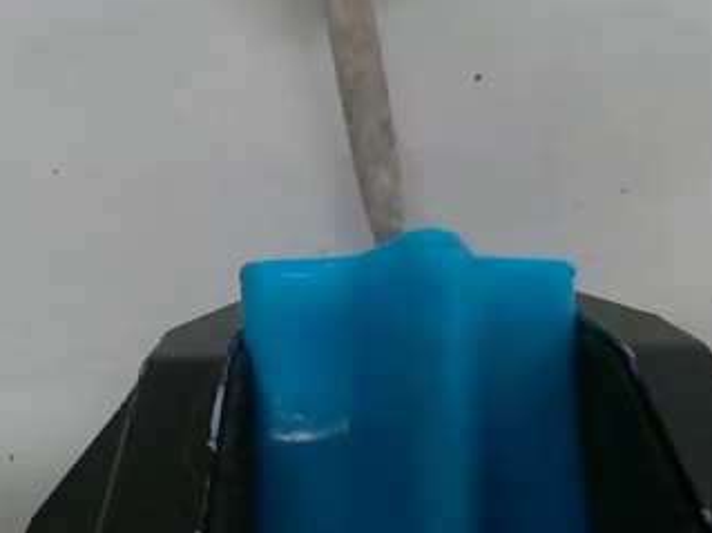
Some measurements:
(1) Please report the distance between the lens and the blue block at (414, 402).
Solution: 0.08 m.
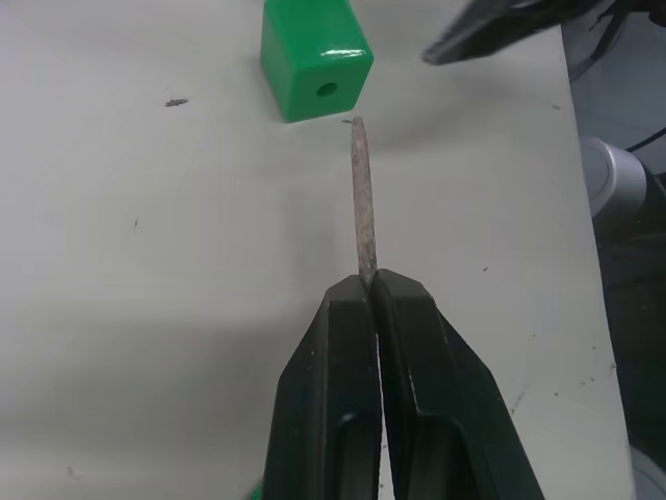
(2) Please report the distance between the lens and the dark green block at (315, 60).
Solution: 0.12 m.
